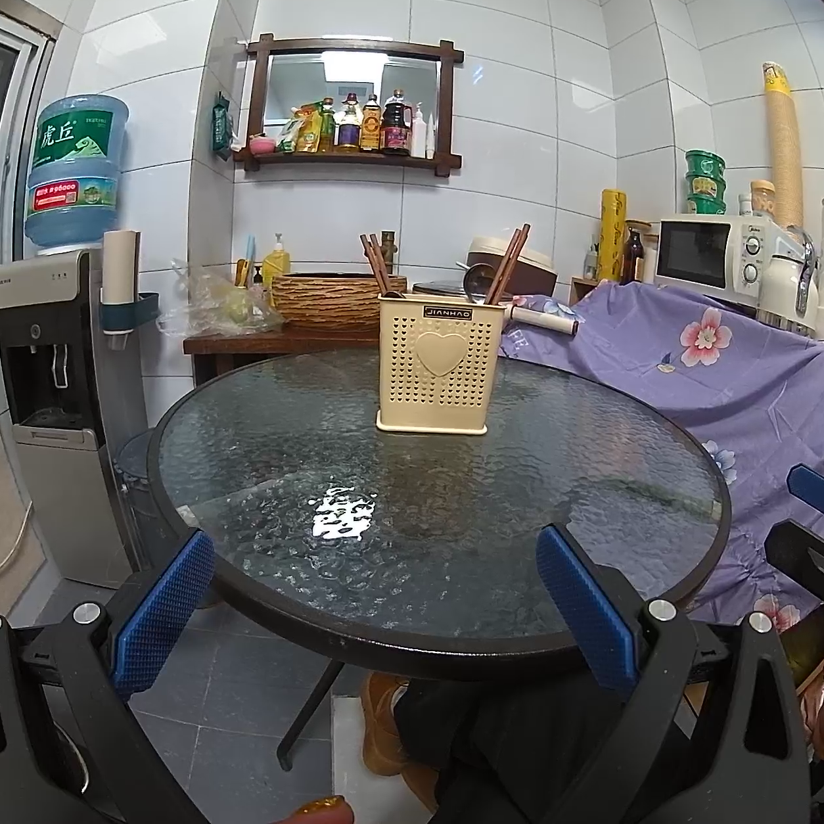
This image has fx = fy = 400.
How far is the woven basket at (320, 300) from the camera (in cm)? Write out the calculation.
Real size ≈ 14.3 cm
Edges: (325, 273), (325, 329)
Apparent size = 329 - 273 = 56 px
Distance from the camera = focal length * real size / apparent size = 400 * 14.3 / 56 = 102.1 cm
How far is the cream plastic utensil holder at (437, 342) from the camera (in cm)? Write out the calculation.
Real size ≈ 15.9 cm
Edges: (437, 431), (442, 296)
Apparent size = sqrt((442 - 437)^2 + (431 - 296)^2) = 135 px
Distance from the camera = focal length * real size / apparent size = 400 * 15.9 / 135 = 47.1 cm
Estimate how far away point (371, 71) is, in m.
1.08
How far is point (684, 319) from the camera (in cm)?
81.7
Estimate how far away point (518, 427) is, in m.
0.51
